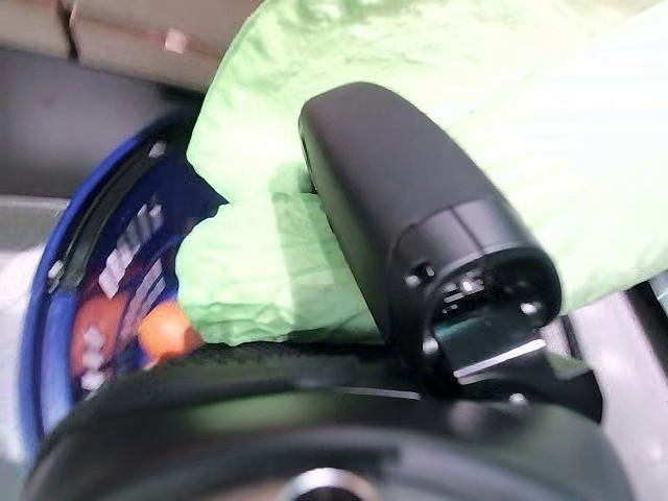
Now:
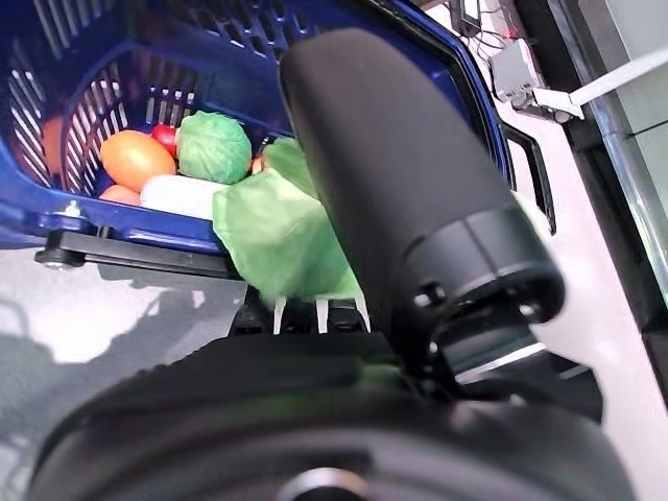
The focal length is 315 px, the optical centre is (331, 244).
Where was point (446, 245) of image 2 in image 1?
moved
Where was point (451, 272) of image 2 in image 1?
moved
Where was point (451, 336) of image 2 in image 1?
on the gripper
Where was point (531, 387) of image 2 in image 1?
on the gripper
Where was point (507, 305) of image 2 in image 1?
on the gripper
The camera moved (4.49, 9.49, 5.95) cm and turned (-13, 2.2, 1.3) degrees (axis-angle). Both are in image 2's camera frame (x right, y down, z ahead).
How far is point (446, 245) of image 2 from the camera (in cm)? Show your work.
In image 1: it moved, so can't triangulate
Depth by eye: about 5.1 cm
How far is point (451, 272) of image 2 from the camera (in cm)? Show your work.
In image 1: it moved, so can't triangulate
Depth by eye: about 5.0 cm
